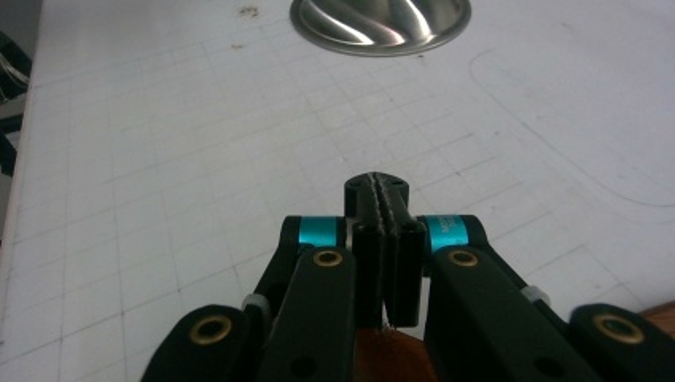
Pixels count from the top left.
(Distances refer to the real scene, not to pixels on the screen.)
Measure the straight-line distance from pixel 339,231 to pixel 265,207.
9.4 cm
For this image, determine the depth of pixel 339,231.
8.4 cm
I need the depth offset of pixel 94,153 relative to pixel 398,191, please.
10.9 cm
does pixel 265,207 sit closer to the lens than pixel 433,341 does
no
